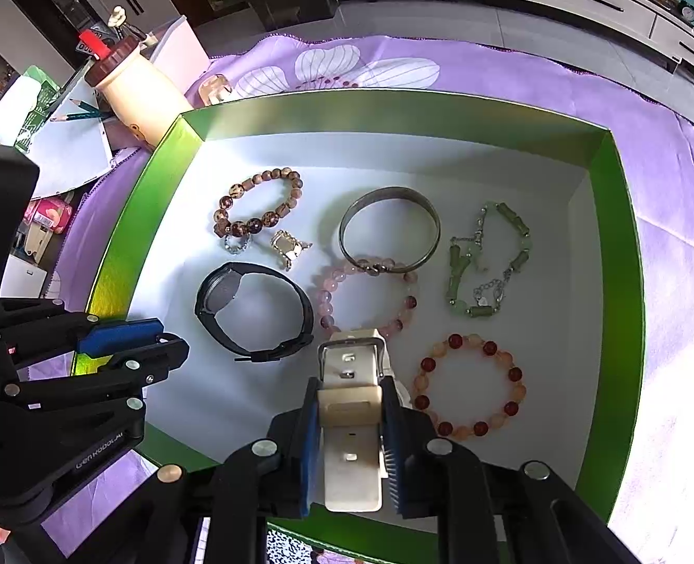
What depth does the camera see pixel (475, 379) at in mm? 154
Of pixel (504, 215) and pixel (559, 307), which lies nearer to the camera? pixel (559, 307)
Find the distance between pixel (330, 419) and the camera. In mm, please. 100
